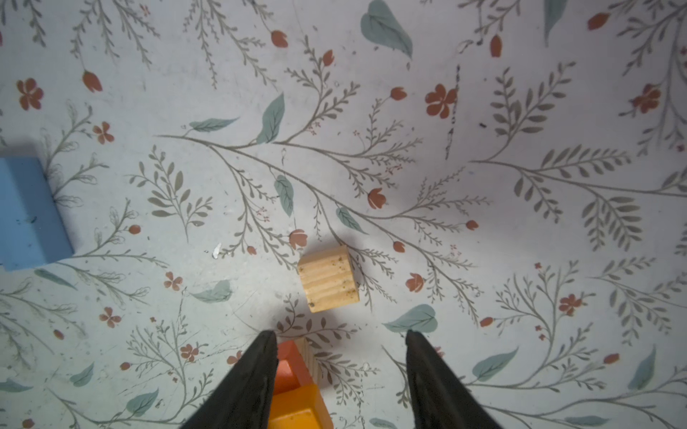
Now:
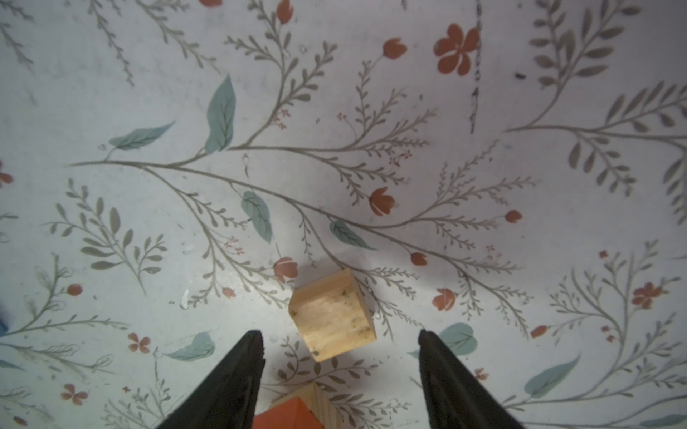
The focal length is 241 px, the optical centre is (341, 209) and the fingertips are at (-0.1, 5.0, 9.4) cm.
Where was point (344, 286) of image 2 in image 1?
[341, 255]
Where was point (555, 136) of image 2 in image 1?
[505, 170]
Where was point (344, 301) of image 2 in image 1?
[339, 266]
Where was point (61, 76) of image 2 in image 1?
[168, 75]
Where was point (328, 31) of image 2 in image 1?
[355, 75]
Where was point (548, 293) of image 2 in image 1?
[495, 290]
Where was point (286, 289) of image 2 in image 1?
[295, 254]
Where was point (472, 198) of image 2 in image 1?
[442, 206]
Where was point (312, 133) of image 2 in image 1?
[333, 141]
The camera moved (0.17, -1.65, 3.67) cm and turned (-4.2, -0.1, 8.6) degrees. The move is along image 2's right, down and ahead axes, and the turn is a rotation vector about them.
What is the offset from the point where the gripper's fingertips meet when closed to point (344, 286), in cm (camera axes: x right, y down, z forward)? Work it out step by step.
In image 1: (341, 255)
Lens distortion: small
Without the rotation = (341, 255) rotated by (4.2, 0.1, -8.6) degrees = (347, 236)
Shift in y = 236 - 286 = -50 px
Pixels from centre = 236 - 209 = 27 px
Depth = (focal length * move down - pixels from centre * move ahead) / shift = (241 * (-1.65) - 27 * 3.67) / (-50) = (-397.65 - 99.09) / (-50) = -496.74 / (-50) = 9.9 cm
Right of the camera: about 0.1 cm
Down from the camera: about 3.0 cm
Offset = (right, down, depth) - fingertips = (0.1, 3.0, 9.9) - (-0.1, 5.0, 9.4) = (0.2, -2.0, 0.5) cm
Between the fingers? maybe
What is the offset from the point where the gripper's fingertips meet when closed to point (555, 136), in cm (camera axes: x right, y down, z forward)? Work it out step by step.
In image 1: (505, 170)
Lens distortion: small
Without the rotation = (505, 170) rotated by (4.2, 0.1, -8.6) degrees = (499, 127)
Shift in x = 499 - 555 = -56 px
Pixels from centre = 499 - 341 = 158 px
Depth = (focal length * move right - pixels from centre * move ahead) / shift = (241 * 0.17 - 158 * 3.67) / (-56) = (40.97 - 579.86) / (-56) = -538.89 / (-56) = 9.6 cm
Right of the camera: about 8.6 cm
Down from the camera: about -2.7 cm
Offset = (right, down, depth) - fingertips = (8.6, -2.7, 9.6) - (-0.1, 5.0, 9.4) = (8.7, -7.7, 0.2) cm
Between the fingers? no
